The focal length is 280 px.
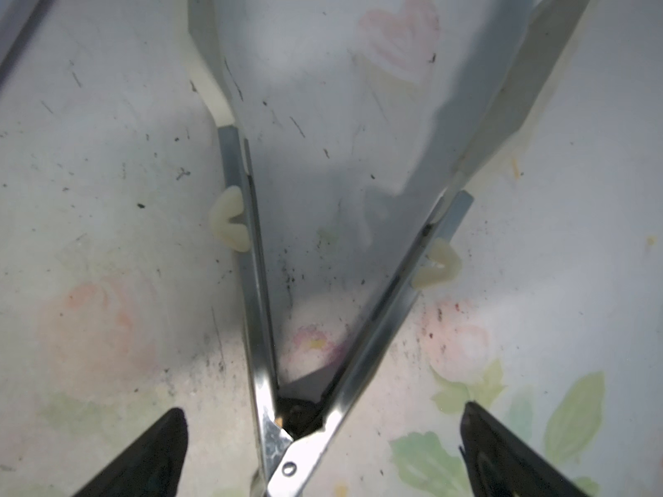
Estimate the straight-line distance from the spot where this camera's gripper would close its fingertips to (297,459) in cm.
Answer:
3.3

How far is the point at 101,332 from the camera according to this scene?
11.0 centimetres

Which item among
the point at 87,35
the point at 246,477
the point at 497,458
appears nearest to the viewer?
the point at 497,458

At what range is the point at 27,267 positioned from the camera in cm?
10.4

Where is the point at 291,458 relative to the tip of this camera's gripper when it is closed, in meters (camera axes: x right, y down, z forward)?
(-0.011, 0.025, 0.018)

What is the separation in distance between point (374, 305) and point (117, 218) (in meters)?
0.113

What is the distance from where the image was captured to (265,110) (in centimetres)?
11.6

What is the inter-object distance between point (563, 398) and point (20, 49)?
0.280 meters

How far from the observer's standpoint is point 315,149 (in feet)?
0.397

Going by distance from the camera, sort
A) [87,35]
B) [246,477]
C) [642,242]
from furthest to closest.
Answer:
[642,242] > [246,477] > [87,35]

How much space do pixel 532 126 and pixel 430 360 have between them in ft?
0.374

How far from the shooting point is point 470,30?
0.130 m

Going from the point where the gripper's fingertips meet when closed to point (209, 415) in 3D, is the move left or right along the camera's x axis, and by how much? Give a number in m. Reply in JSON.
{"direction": "left", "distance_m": 0.050}

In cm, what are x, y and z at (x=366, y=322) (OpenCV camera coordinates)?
(1.6, 3.2, 13.0)

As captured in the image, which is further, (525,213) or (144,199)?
(525,213)

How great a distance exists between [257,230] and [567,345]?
16.7 centimetres

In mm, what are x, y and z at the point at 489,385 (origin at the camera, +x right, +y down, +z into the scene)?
(80, 65, 144)

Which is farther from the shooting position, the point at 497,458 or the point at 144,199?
the point at 144,199

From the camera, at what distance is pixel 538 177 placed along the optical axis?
141mm

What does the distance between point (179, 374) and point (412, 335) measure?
0.107 meters

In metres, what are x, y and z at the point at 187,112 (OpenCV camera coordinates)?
(-0.057, -0.050, 0.111)

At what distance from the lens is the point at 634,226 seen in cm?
15.3

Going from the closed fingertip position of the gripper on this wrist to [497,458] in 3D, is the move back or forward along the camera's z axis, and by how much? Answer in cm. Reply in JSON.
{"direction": "back", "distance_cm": 1.8}

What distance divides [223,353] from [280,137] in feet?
0.297

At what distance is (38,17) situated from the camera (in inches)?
3.89

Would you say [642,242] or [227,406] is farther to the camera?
[642,242]

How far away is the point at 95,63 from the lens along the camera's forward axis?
10.3 cm
